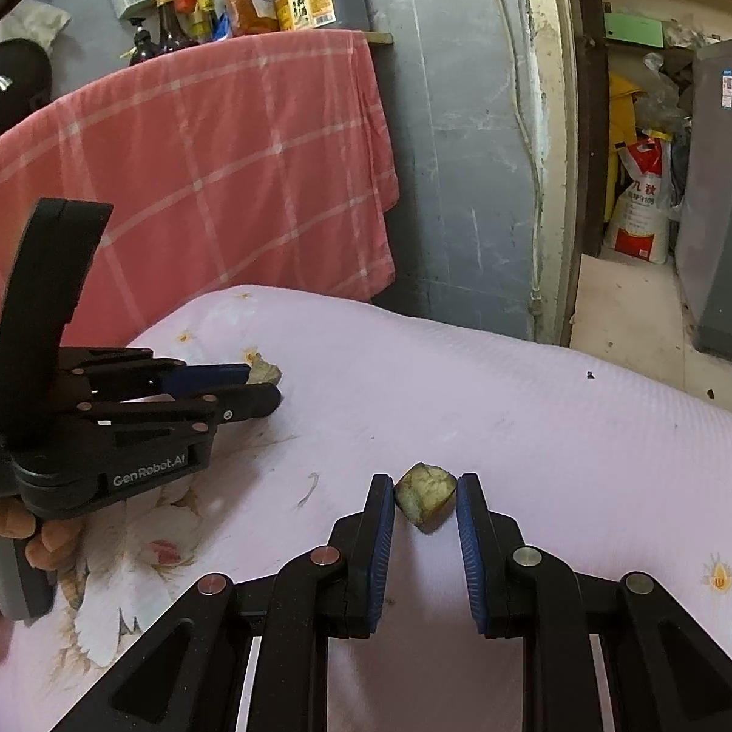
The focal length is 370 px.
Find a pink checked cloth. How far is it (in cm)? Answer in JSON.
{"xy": [210, 166], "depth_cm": 26.9}
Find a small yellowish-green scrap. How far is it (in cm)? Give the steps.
Location: (424, 492)
Opposite edges: (406, 518), (446, 471)
Span in the image = √((446 - 406)² + (518 - 471)²) = 62 px
Actual span ≈ 2.1 cm
Distance = focal length × actual span / span in the image = 370 × 2.1 / 62 = 12.5 cm
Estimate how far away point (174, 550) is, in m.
0.124
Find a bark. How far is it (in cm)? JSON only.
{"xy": [263, 371], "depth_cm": 20.6}
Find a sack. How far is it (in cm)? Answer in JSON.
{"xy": [638, 196], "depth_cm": 104.2}
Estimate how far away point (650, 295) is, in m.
1.026
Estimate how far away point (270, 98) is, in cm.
27.9
